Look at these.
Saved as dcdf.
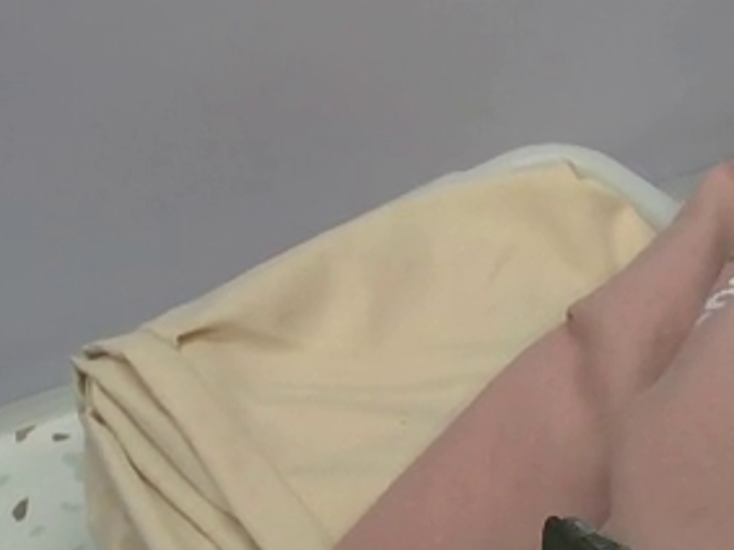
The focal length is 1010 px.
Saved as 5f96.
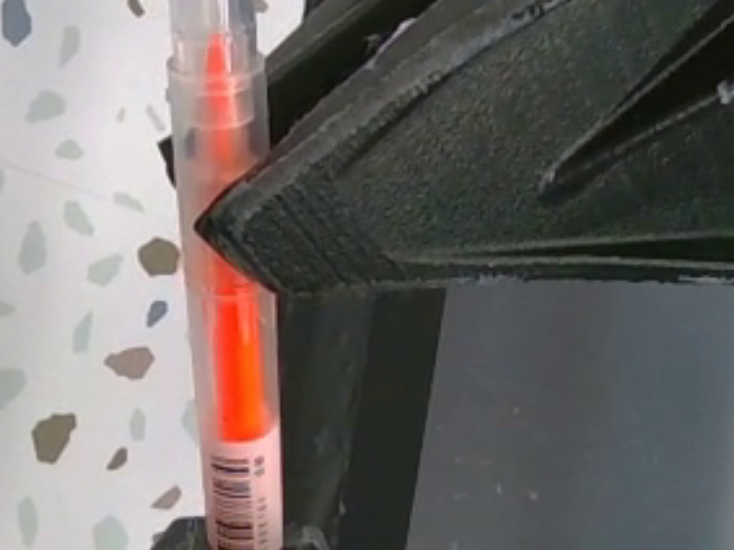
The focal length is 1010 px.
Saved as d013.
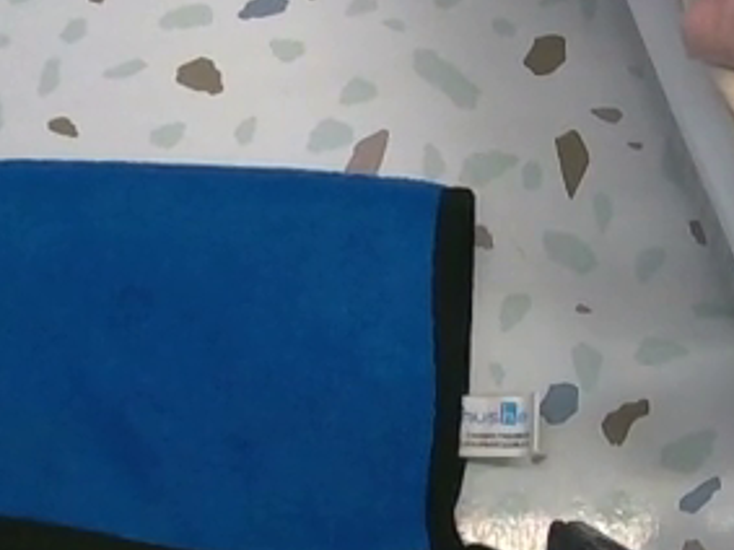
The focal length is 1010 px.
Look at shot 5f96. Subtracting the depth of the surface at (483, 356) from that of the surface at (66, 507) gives -173 millimeters.
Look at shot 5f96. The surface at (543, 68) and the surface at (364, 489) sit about 363 millimeters from each other.
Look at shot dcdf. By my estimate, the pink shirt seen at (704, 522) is 244 millimeters from the camera.
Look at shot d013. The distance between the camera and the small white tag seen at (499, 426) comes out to 331 millimeters.
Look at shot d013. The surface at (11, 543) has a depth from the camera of 323 millimeters.
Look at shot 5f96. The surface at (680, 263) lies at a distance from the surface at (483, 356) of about 397 millimeters.
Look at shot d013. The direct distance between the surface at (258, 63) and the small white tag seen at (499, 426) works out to 169 millimeters.
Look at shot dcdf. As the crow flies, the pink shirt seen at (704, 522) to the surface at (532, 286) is 192 millimeters.
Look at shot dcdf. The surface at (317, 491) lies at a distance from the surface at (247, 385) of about 55 millimeters.
